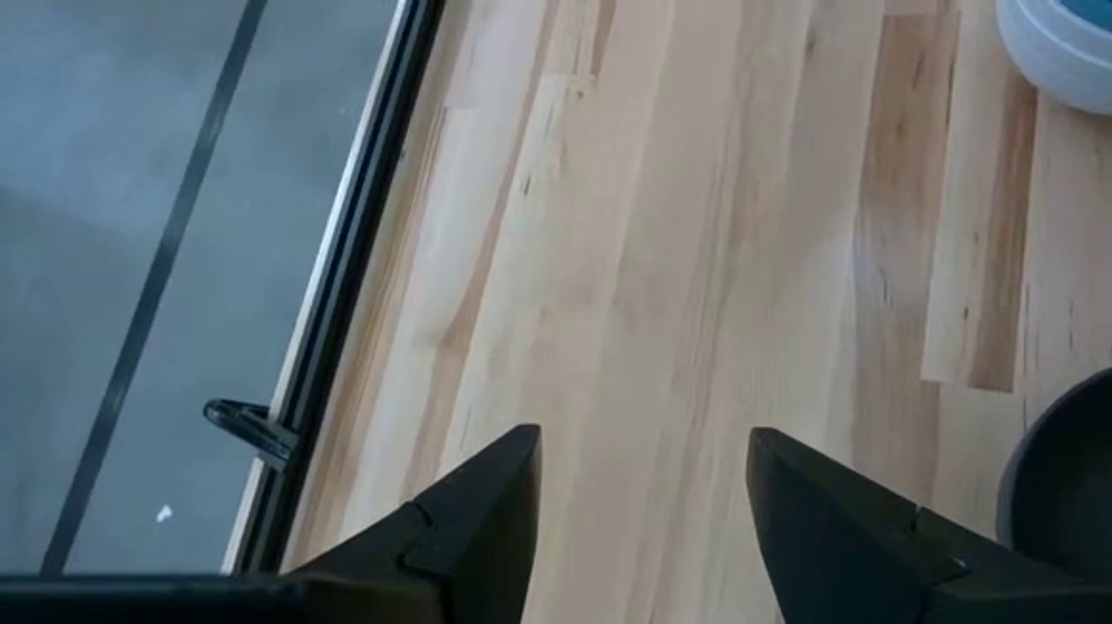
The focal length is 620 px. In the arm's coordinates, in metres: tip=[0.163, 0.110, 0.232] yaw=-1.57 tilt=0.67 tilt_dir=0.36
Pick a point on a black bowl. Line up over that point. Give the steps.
Black bowl: at (1103, 490)
Where the gripper would land: (742, 501)
Offset right in the image ≈ 0.161 m
Offset up in the image ≈ 0.002 m
Image right, in the arm's axes = (cos(yaw), sin(yaw)) = (cos(-1.57), sin(-1.57)) = (0.001, -1.000)
Image up, in the arm's axes = (-sin(yaw), cos(yaw)) = (1.000, 0.001)
Move = offset right × image right + offset up × image up = 0.161 × (0.001, -1.000) + 0.002 × (1.000, 0.001) = (0.002, -0.161) m
Target = tip + move = (0.163, 0.110) + (0.002, -0.161) = (0.165, -0.051) m
Distance to move = √(0.002² + (-0.161)²) = 0.161 m
Lined up to begin with (within 0.02 m)? 0.161 ≥ 0.02, so no
